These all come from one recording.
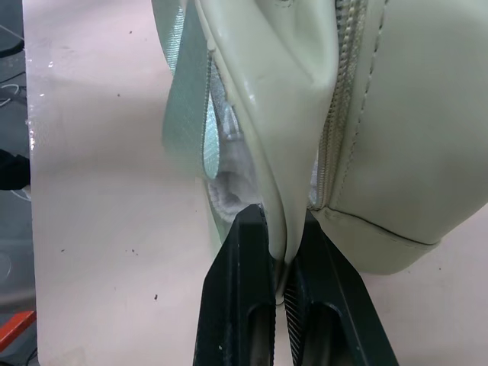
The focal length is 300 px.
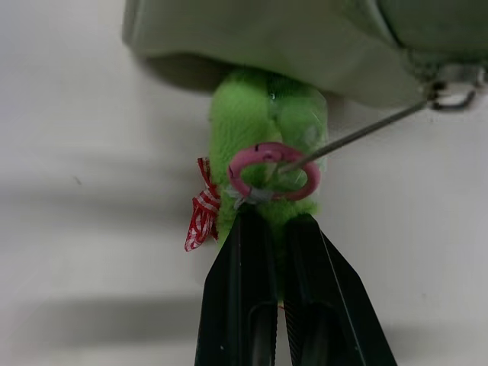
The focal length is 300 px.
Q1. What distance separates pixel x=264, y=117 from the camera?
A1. Depth: 85 millimetres.

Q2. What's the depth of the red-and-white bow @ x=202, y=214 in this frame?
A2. Looks like 101 millimetres.

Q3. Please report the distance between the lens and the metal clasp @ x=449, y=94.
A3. The metal clasp @ x=449, y=94 sits about 69 millimetres away.

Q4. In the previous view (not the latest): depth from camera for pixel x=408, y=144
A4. 77 millimetres, roughly.

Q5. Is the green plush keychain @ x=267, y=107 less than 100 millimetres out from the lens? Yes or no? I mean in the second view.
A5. yes

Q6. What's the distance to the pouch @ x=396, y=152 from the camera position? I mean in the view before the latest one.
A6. Close to 79 millimetres.

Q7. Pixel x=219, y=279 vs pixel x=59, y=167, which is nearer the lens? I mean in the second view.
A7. Closer: pixel x=219, y=279

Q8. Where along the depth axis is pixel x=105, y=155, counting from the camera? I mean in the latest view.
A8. Around 97 millimetres.

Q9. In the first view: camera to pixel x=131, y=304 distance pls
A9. Roughly 179 millimetres from the viewpoint.

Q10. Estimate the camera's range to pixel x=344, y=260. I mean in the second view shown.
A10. 71 millimetres, roughly.

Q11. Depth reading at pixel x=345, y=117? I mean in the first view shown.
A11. Depth: 75 millimetres.

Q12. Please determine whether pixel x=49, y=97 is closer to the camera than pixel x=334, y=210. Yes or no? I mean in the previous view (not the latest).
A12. no

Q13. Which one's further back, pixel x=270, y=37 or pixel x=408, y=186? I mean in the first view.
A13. The more distant is pixel x=408, y=186.

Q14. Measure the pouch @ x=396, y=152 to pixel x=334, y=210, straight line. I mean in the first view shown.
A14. Roughly 32 millimetres.

